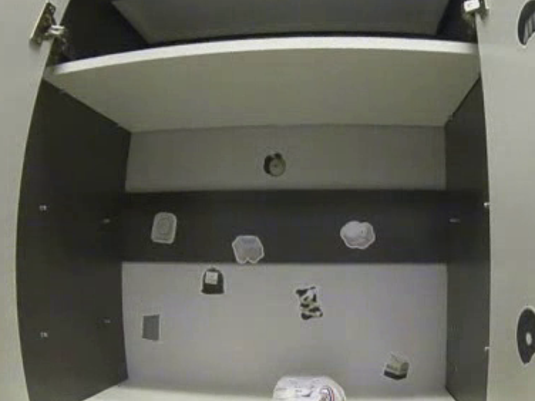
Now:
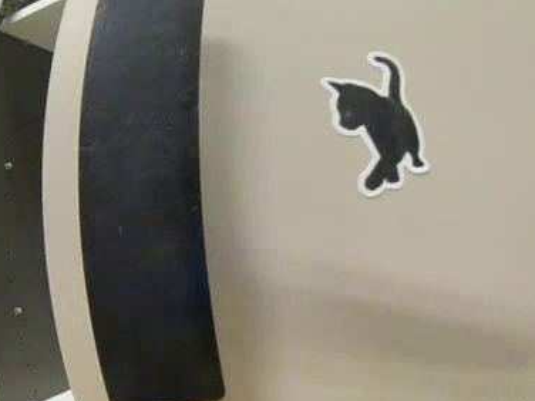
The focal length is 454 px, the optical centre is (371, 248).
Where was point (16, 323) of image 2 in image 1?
[41, 345]
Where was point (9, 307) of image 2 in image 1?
[37, 332]
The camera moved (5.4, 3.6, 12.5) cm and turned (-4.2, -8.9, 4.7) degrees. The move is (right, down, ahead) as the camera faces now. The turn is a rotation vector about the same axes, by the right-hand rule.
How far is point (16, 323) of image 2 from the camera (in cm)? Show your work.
In image 1: (41, 345)
Lens distortion: too large to triangulate
Depth by eye ≈ 33.4 cm
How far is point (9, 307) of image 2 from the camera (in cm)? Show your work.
In image 1: (37, 332)
Lens distortion: too large to triangulate
Depth by eye ≈ 32.8 cm
